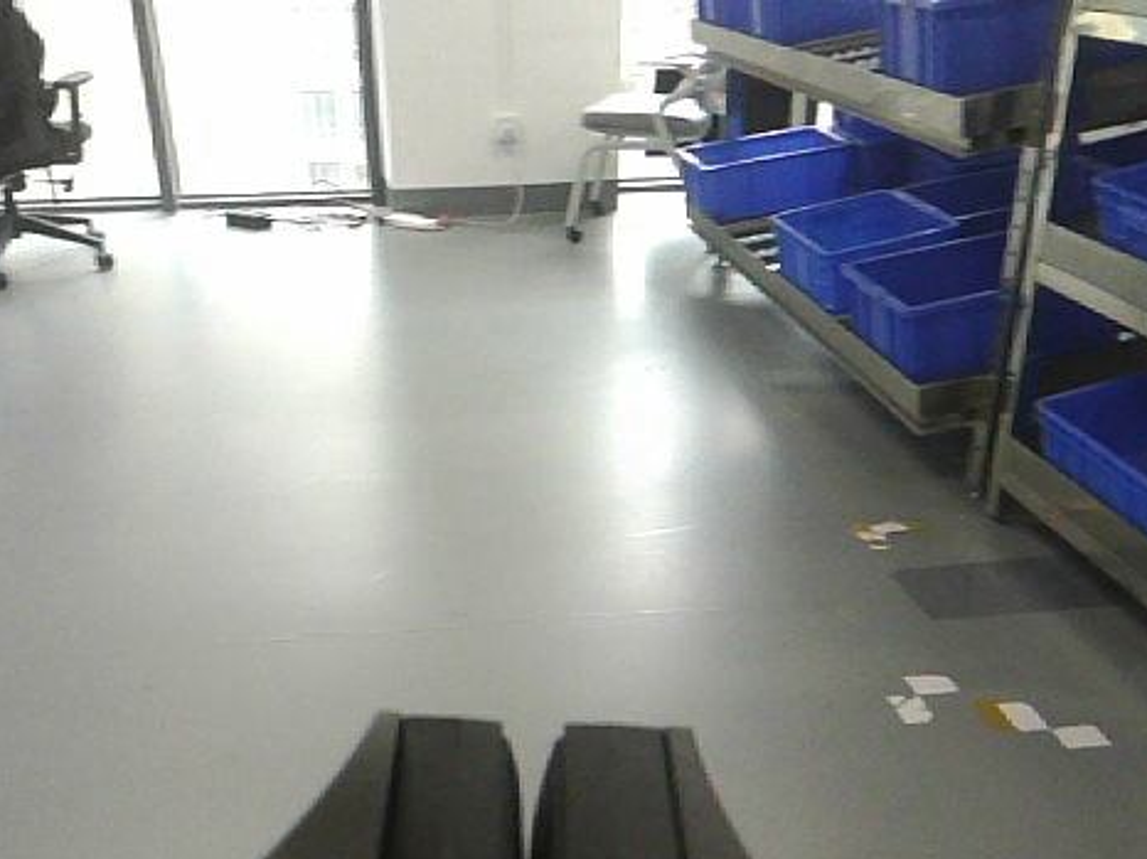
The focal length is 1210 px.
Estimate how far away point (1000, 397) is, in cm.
223.7
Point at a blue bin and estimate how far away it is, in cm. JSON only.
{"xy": [813, 232], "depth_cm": 301.2}
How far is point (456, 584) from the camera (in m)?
2.127
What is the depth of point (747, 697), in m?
1.799
